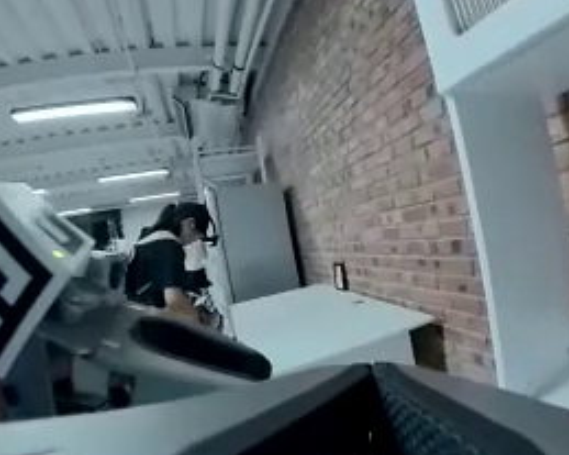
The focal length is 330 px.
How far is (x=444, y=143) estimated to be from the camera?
82.5 cm

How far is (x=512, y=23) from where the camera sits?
0.267 m

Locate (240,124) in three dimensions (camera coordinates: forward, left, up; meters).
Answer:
(3.811, 0.534, 1.179)

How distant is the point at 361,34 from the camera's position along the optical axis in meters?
1.140

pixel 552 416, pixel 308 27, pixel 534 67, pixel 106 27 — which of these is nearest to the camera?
pixel 552 416

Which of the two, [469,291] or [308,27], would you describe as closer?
[469,291]

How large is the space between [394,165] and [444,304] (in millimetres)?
504

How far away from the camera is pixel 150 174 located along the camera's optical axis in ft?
14.081

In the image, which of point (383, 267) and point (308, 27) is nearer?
point (383, 267)

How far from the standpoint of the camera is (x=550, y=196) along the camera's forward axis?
17.18 inches

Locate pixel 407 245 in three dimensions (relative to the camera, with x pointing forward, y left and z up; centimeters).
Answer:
(110.4, -42.5, -6.6)

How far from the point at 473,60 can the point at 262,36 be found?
91.41 inches

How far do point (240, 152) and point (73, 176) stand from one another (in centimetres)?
260.3

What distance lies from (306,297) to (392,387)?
174.8 cm

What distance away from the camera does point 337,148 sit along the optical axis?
60.86 inches

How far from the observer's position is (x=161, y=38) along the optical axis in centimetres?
262.9

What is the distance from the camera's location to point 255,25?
2012 millimetres

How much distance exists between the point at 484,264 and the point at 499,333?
0.342 ft

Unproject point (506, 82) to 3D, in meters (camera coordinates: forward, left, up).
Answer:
(0.369, -0.303, 0.206)

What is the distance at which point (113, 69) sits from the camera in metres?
2.666

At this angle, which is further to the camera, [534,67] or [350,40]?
[350,40]

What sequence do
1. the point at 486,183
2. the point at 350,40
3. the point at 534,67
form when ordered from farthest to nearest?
the point at 350,40
the point at 486,183
the point at 534,67

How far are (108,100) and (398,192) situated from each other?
2889 mm
